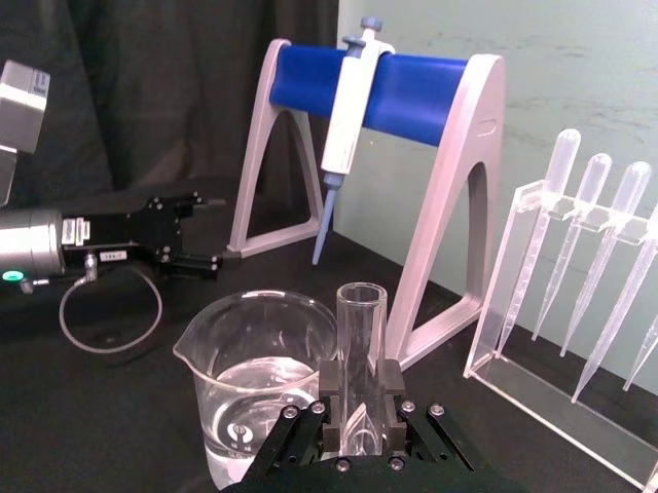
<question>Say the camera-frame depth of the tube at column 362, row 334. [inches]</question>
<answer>5.4 in</answer>
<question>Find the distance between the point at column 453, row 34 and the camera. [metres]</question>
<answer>0.710 m</answer>
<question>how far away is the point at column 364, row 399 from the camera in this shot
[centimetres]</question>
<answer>14.2 cm</answer>
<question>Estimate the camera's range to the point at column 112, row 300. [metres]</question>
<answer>0.464 m</answer>
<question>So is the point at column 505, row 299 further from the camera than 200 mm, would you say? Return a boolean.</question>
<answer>true</answer>
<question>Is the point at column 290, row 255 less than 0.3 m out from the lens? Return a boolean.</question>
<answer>false</answer>
